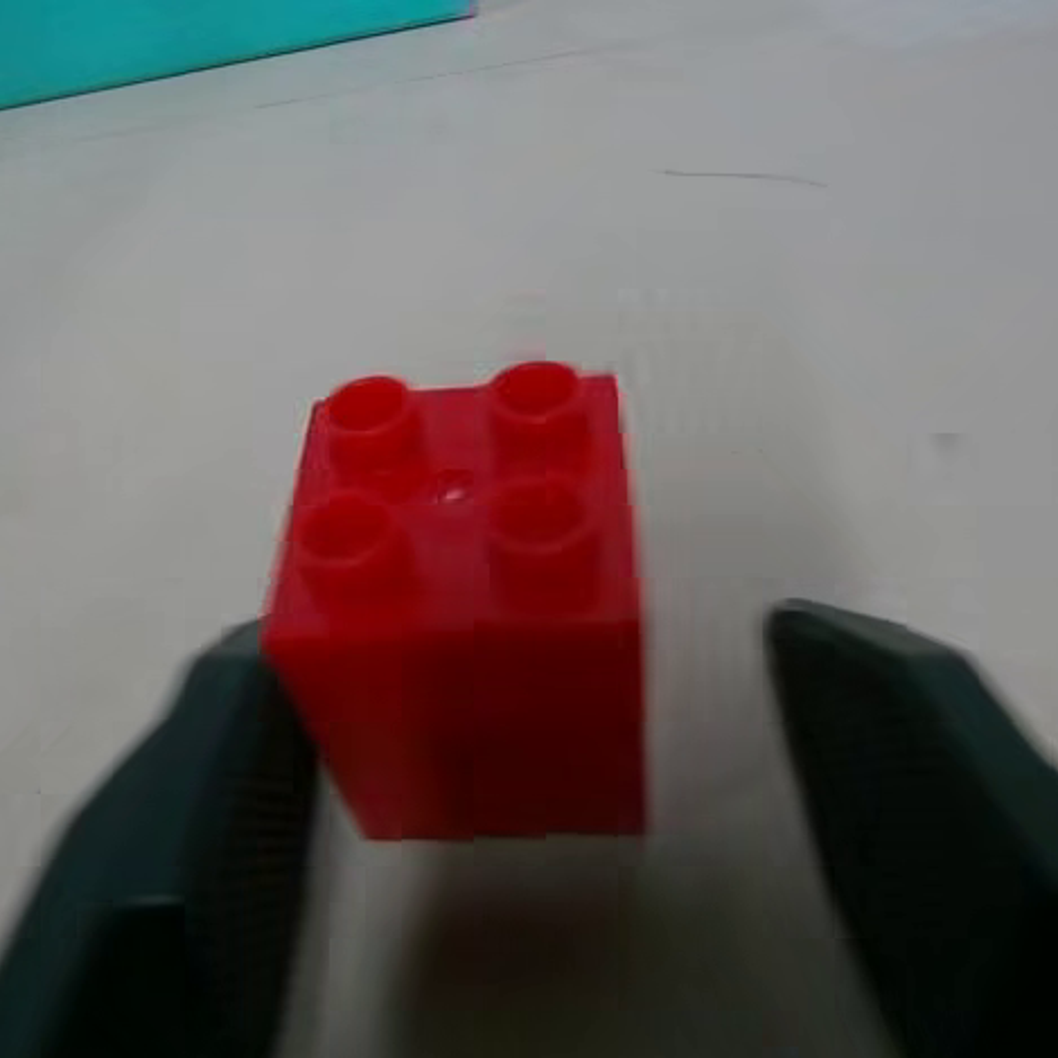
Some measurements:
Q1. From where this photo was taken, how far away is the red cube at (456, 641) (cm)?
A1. 6.8

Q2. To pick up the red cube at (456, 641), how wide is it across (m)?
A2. 0.030

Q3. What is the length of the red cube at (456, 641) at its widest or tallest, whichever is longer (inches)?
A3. 1.8

